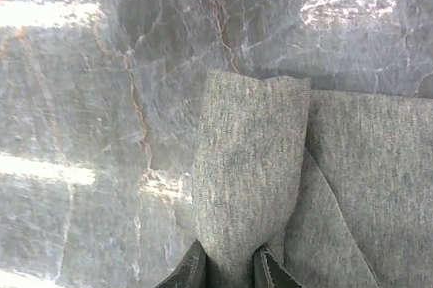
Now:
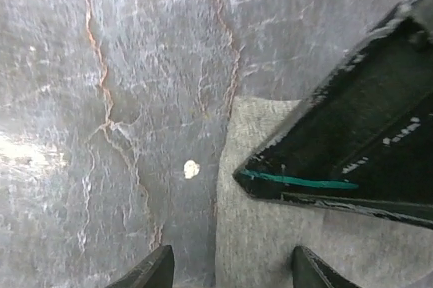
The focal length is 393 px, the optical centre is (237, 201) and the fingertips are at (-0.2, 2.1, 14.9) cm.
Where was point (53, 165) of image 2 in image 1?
[115, 208]
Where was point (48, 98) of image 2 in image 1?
[110, 155]
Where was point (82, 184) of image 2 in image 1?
[134, 223]
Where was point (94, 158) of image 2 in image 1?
[141, 201]
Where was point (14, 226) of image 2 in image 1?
[93, 254]
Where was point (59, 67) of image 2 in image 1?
[116, 130]
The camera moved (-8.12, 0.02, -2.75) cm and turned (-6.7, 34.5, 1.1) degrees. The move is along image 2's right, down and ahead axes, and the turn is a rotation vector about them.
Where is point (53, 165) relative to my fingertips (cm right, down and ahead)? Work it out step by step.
Same point in image 1: (115, 208)
Lens distortion: small
With the camera's turn undone = (115, 208) rotated by (6.7, -34.5, -1.1) degrees = (-264, 158)
Shift in x = -264 - 53 = -317 px
Pixels from centre = -264 - 237 = -501 px
Depth = (focal length · move right - pixels from centre · move ahead) / shift = (393 · (-8.12) - (-501) · (-2.75)) / (-317) = (-3191.16 - 1377.75) / (-317) = -4568.91 / (-317) = 14.4 cm
Right of the camera = (x - centre x) · depth / focal length = (53 - 237) · 14.4 / 393 = -6.7 cm
Down from the camera = (y - centre y) · depth / focal length = (165 - 201) · 14.4 / 393 = -1.3 cm
From the fingertips = (right, down, depth) - fingertips = (-6.7, -1.3, 14.4) - (-0.2, 2.1, 14.9) = (-6.5, -3.4, -0.5) cm
Between the fingers? no
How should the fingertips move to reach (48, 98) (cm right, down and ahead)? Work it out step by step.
Same point in image 1: (110, 155)
Lens distortion: small
With the camera's turn undone = (110, 155) rotated by (6.7, -34.5, -1.1) degrees = (-288, 72)
Shift in x = -288 - 48 = -336 px
Pixels from centre = -288 - 237 = -525 px
Depth = (focal length · move right - pixels from centre · move ahead) / shift = (393 · (-8.12) - (-525) · (-2.75)) / (-336) = (-3191.16 - 1443.75) / (-336) = -4634.91 / (-336) = 13.8 cm
Right of the camera = (x - centre x) · depth / focal length = (48 - 237) · 13.8 / 393 = -6.6 cm
Down from the camera = (y - centre y) · depth / focal length = (98 - 201) · 13.8 / 393 = -3.6 cm
From the fingertips = (right, down, depth) - fingertips = (-6.6, -3.6, 13.8) - (-0.2, 2.1, 14.9) = (-6.4, -5.7, -1.1) cm
Between the fingers? no
